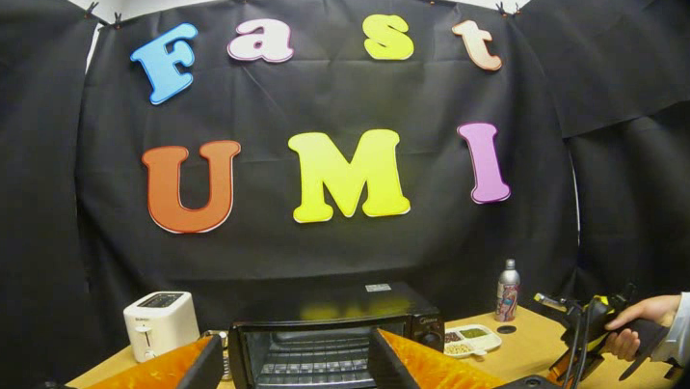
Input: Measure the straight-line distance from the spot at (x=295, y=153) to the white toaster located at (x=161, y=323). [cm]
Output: 59.9
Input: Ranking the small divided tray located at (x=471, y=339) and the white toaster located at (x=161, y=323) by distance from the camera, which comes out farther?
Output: small divided tray
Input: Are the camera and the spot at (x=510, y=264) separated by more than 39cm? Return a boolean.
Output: True
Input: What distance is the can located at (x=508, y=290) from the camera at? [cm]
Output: 64.3
